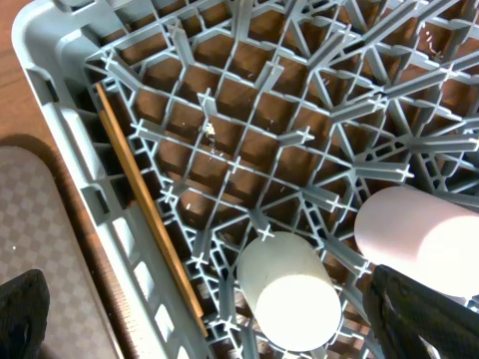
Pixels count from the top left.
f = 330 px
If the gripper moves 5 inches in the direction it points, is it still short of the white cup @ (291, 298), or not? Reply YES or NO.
NO

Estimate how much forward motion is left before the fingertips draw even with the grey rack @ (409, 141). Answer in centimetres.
About 21.0 centimetres

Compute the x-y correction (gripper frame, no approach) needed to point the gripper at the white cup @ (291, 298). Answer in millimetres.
Right: 61 millimetres, down: 95 millimetres

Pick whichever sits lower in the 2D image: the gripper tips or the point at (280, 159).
The gripper tips

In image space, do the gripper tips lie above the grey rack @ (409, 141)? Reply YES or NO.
NO

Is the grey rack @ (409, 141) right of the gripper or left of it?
Right

